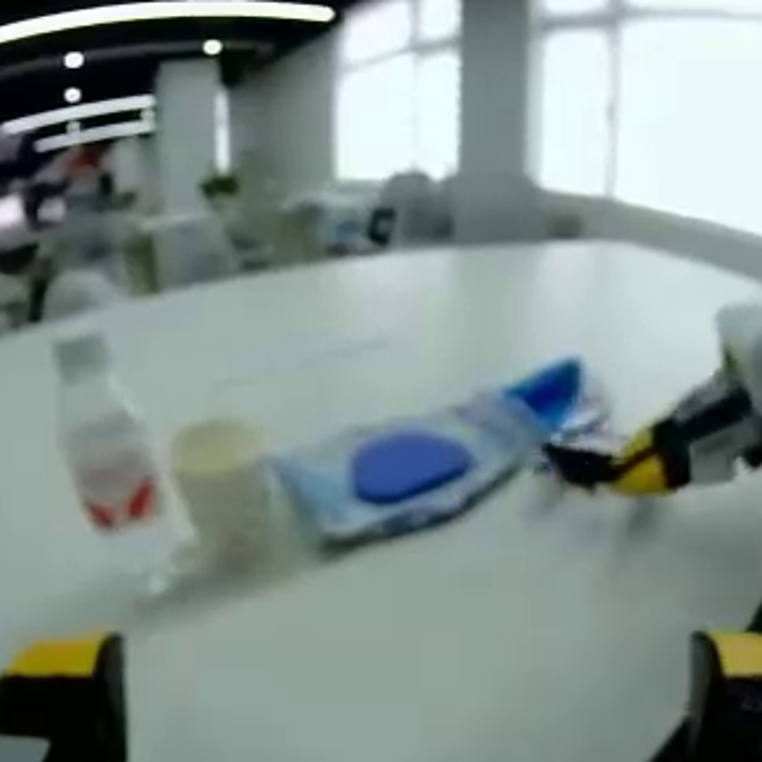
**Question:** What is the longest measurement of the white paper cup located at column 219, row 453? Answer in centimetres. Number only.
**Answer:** 9.6

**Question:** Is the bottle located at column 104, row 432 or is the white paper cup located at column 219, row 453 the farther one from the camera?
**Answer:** white paper cup

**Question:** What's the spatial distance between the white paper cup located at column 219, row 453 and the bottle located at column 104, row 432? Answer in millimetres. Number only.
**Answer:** 84

